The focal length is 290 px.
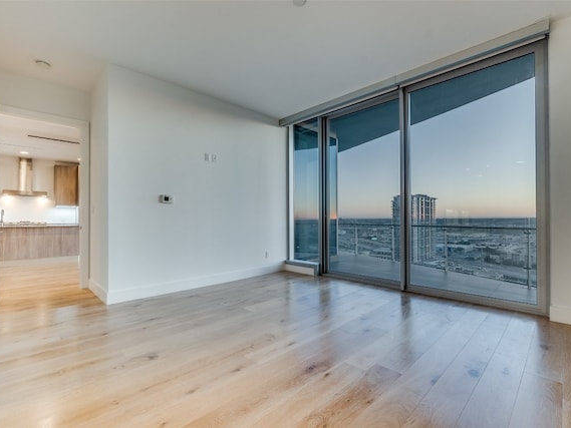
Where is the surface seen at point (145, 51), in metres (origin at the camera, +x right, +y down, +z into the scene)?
(-1.52, -1.76, 3.16)

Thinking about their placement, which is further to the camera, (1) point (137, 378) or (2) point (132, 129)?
(2) point (132, 129)

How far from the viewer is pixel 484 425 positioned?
53.4 inches

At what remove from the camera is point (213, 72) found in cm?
362

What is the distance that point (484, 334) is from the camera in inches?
93.8

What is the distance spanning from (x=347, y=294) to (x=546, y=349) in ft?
6.46

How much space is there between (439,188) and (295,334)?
257 centimetres

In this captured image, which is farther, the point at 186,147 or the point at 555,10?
the point at 186,147

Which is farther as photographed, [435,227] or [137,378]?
[435,227]

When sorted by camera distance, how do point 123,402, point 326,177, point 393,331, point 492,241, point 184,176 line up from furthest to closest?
1. point 326,177
2. point 184,176
3. point 492,241
4. point 393,331
5. point 123,402

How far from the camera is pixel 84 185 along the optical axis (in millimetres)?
4105

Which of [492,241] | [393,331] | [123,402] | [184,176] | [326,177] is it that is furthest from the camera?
[326,177]

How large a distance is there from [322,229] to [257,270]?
1319mm

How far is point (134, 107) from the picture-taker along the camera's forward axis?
3.61 m

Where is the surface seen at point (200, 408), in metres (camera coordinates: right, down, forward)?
(-0.45, 1.03, 1.53)

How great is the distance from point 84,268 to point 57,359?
246cm

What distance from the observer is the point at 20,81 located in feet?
12.2

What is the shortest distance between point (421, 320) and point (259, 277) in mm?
2700

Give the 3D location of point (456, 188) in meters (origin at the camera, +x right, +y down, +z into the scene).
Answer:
(2.11, -0.31, 3.47)

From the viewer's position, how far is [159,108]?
3805 mm

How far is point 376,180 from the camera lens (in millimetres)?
4229

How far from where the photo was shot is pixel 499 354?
2040 millimetres

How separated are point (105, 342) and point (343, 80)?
386 centimetres
